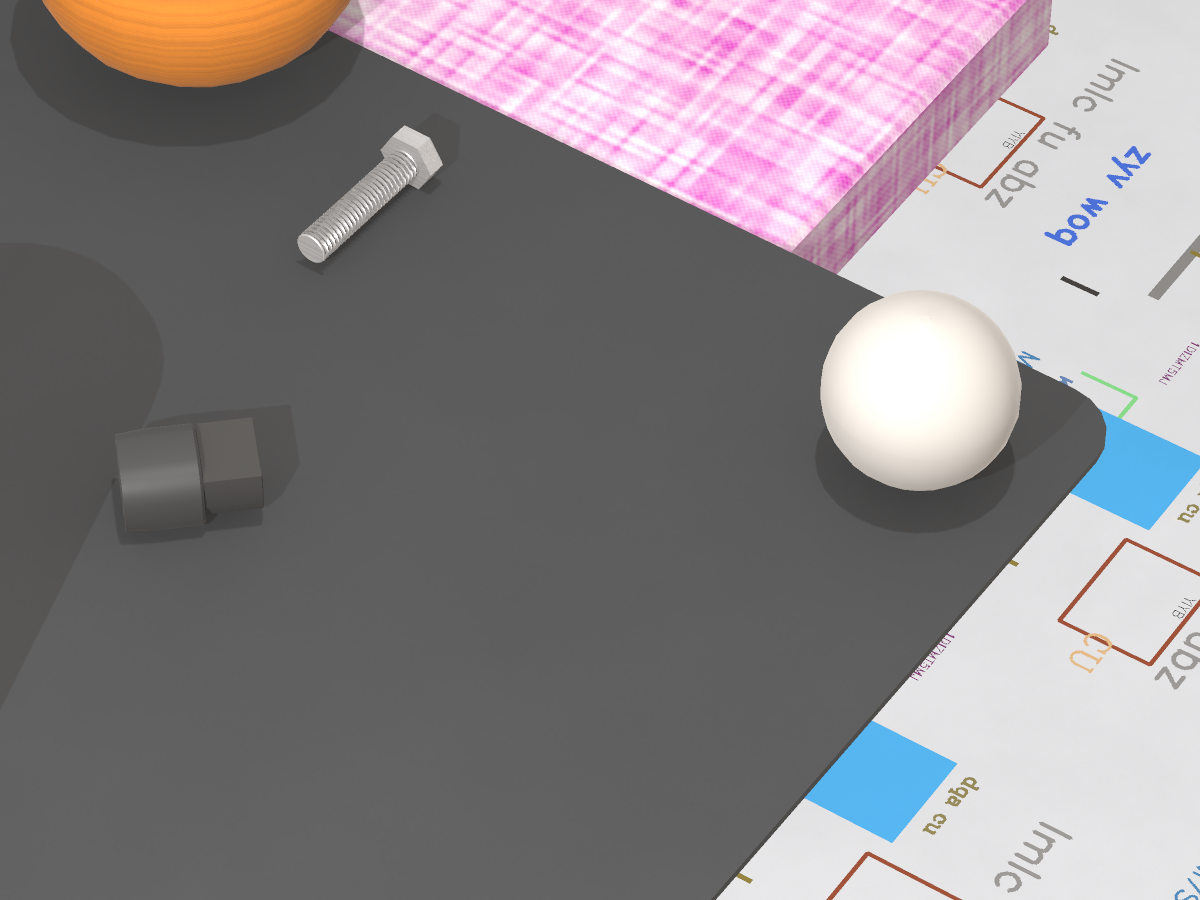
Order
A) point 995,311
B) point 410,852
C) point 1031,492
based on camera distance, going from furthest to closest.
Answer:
point 995,311, point 1031,492, point 410,852

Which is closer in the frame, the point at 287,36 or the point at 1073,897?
the point at 287,36

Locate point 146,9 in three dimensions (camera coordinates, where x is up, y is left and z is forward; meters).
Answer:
(0.098, 0.101, 1.147)

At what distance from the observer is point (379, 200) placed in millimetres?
1156

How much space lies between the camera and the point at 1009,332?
2112mm

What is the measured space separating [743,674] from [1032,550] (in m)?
0.97

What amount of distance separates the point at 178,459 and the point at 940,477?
16.1 cm

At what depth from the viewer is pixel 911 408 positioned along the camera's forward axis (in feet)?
3.52

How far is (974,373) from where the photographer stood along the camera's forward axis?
1.08 m

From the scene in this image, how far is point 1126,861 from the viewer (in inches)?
75.57

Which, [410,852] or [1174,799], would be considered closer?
[410,852]

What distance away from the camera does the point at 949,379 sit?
1.07 metres

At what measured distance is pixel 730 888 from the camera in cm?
191.0

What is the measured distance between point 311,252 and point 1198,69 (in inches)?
44.49

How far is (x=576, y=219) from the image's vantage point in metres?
1.16

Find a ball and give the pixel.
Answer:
(920, 390)

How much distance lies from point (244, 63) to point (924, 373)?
0.19 metres

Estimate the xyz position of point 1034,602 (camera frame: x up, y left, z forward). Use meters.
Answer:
(-0.060, -0.170, 2.009)
